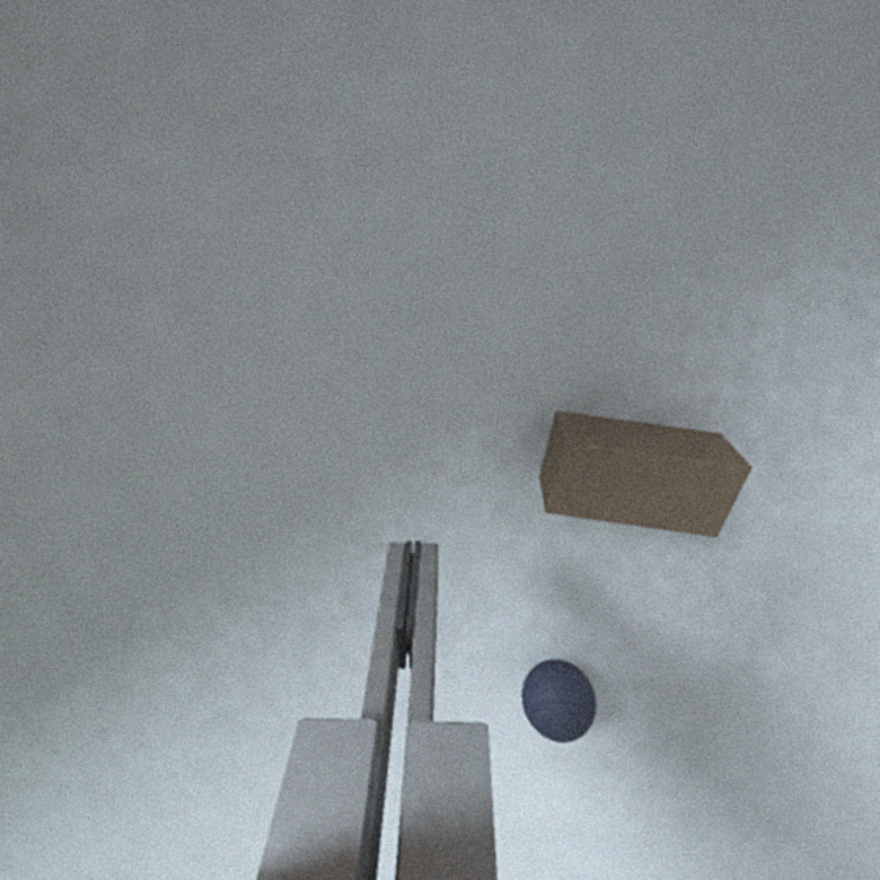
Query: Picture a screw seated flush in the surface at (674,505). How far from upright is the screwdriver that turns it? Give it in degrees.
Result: 0°.
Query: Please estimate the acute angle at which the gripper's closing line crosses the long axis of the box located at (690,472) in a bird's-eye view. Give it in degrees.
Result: 6°.
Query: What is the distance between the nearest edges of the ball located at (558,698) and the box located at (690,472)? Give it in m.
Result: 0.12 m.
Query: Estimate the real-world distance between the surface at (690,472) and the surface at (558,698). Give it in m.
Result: 0.15 m.
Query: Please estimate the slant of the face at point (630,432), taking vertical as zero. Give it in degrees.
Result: 0°.
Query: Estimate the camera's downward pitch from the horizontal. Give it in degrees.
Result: 61°.
